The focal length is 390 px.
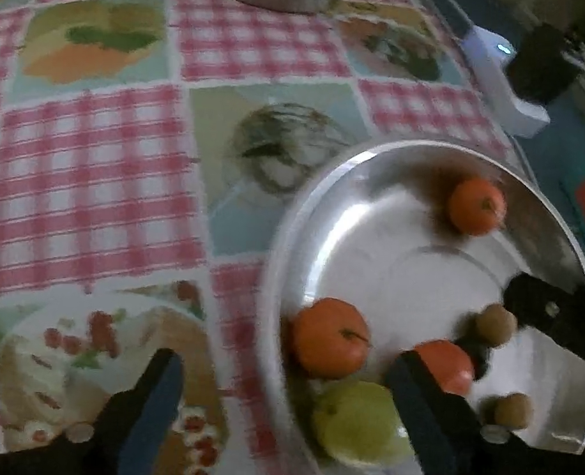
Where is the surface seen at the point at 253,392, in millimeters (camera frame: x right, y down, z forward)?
(-18, 73, 175)

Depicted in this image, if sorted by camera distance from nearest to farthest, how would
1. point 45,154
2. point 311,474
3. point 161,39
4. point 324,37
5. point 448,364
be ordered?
point 311,474 < point 448,364 < point 45,154 < point 161,39 < point 324,37

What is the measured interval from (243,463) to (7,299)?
5.59 inches

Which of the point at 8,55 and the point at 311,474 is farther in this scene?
the point at 8,55

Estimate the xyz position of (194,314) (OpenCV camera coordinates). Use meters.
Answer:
(-0.047, 0.037, 0.182)

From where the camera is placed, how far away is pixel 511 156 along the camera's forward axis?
0.951 ft

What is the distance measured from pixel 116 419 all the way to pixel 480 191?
0.221 meters

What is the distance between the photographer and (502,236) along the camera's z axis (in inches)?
9.69

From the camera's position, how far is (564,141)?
1.102 ft

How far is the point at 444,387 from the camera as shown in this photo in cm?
16.2

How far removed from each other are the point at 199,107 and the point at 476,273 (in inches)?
8.07

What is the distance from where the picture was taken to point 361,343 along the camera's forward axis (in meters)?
0.166

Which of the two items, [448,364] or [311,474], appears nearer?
[311,474]

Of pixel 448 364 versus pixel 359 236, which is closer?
pixel 448 364

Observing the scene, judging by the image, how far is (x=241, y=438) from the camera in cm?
16.4

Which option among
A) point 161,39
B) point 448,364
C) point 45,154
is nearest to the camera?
point 448,364

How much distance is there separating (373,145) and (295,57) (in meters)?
0.111

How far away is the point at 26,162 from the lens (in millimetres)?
189

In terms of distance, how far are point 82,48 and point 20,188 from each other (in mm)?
117

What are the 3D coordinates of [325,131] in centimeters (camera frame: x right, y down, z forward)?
(2.1, -6.9, 24.7)

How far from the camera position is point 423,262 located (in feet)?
0.741

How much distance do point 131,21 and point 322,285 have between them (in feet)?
0.787

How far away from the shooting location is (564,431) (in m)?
0.184
